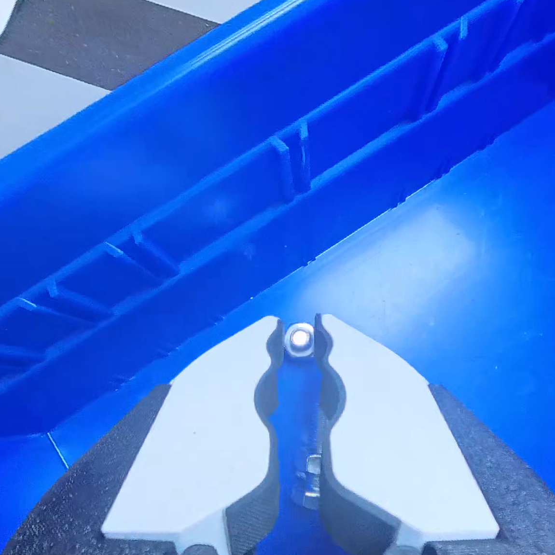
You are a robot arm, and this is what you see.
Q1. Determine the distance from the small silver bolt located at (299, 338) to the blue bin located at (188, 163). Answer in inches.
A1. My estimate is 3.3 inches.

Q2. Determine the distance from the spot at pixel (25, 277) to the spot at pixel (127, 367). Answer in inches.
A2. My estimate is 2.8 inches.

Q3. Determine the distance from the spot at pixel (429, 420) to the spot at pixel (442, 348). Answer in inches.
A3. My estimate is 3.3 inches.

Q4. Determine the distance from the spot at pixel (12, 115) to the spot at pixel (543, 373). Answer in inches.
A4. My estimate is 10.3 inches.

Q5. Give me the depth of the spot at pixel (25, 277). Answer in inches.
A5. Depth: 3.5 inches.

Q6. How far away from the viewer does the spot at pixel (429, 420) sit, in inches?
A6. The camera is 3.1 inches from the spot at pixel (429, 420).

Q7. Tell me whether the small silver bolt located at (299, 338) is closer to the camera than the blue bin located at (188, 163). True or false?
A7. False.

Q8. I need to know: is the spot at pixel (127, 367) over 4 inches from the camera? True or false?
A8. True.

